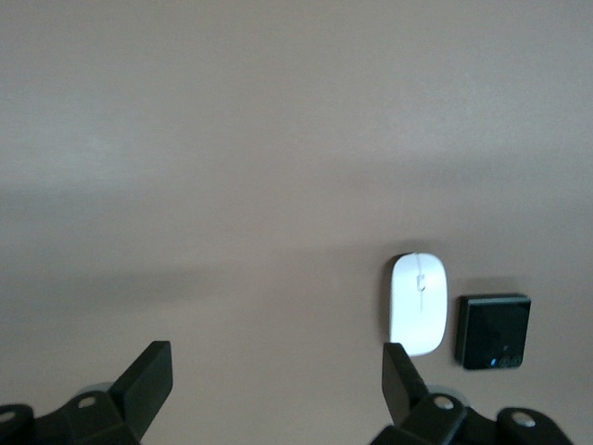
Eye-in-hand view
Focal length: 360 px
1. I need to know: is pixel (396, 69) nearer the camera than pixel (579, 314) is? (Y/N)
Y
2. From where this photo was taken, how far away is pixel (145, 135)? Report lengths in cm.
approx. 33.2 centimetres
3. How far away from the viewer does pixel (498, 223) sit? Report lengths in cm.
approx. 38.1 centimetres
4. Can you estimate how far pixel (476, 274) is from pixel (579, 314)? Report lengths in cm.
approx. 14.0 centimetres
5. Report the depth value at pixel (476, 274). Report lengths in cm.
approx. 39.1 centimetres
